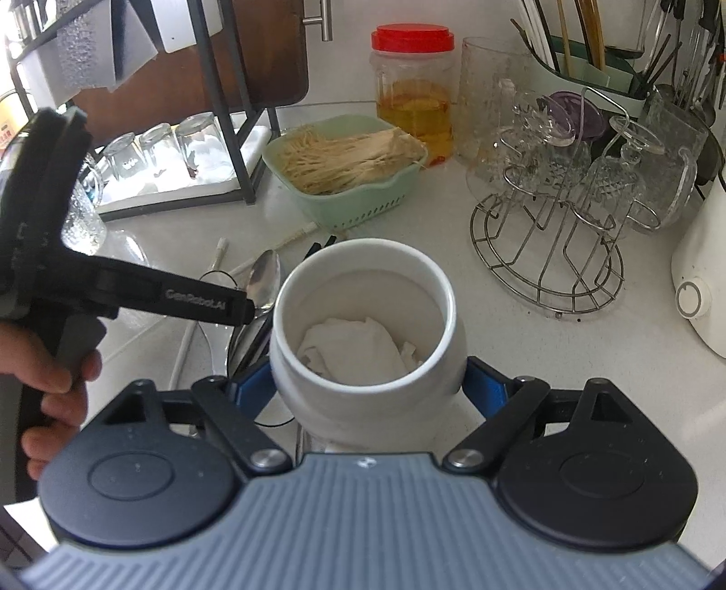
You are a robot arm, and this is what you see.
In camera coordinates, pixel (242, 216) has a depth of 14.0in.
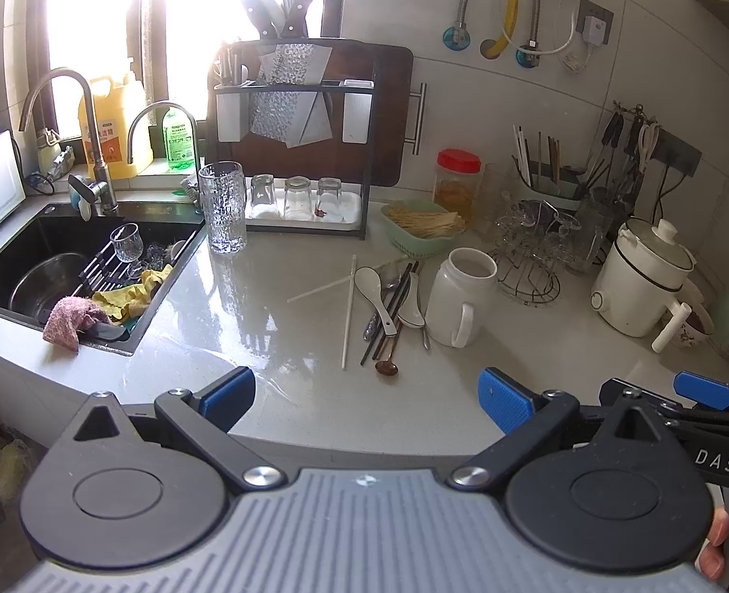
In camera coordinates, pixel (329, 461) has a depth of 15.1in.
